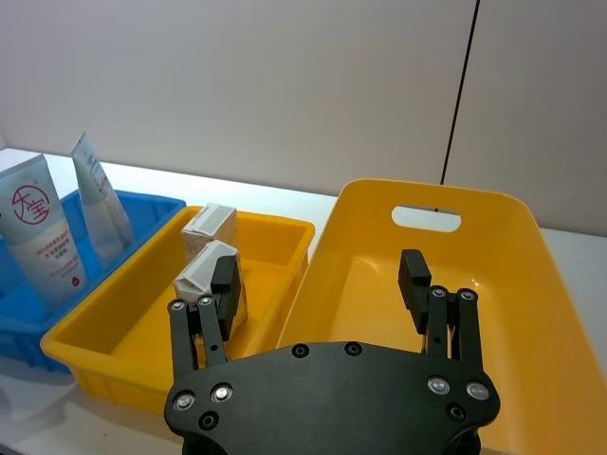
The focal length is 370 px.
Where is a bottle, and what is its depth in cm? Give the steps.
Position in the image: (43, 238)
Endpoints: (12, 167), (60, 301)
Size in pixels = sqrt((60 - 12)^2 + (301 - 167)^2) = 142 px
Physical size: about 14.5 cm
Depth = focal length * physical size / size in pixels = 370 * 14.5 / 142 = 37.8 cm
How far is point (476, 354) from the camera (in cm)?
13.3
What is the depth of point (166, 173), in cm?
73.9
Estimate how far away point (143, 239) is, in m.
0.428
